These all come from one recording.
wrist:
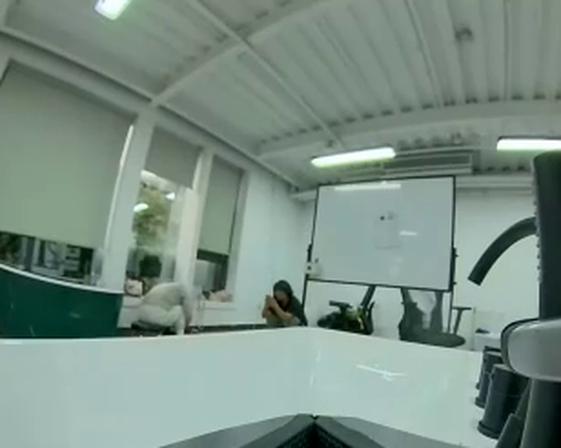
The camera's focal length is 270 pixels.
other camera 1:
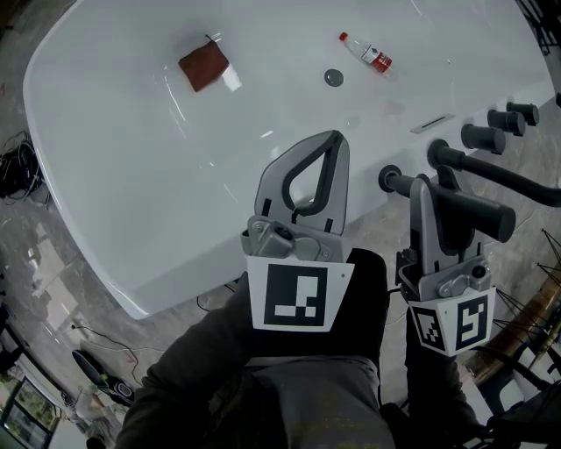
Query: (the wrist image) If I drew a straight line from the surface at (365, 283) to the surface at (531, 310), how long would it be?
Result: 2.6 m
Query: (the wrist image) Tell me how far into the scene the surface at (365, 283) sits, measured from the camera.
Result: 2.0 m
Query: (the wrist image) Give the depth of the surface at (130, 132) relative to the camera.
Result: 3.1 m
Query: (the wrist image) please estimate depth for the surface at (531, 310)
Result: 2.6 m
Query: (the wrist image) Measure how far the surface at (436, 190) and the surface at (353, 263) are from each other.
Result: 0.9 m
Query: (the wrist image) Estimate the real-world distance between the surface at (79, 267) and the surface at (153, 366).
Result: 2.8 m
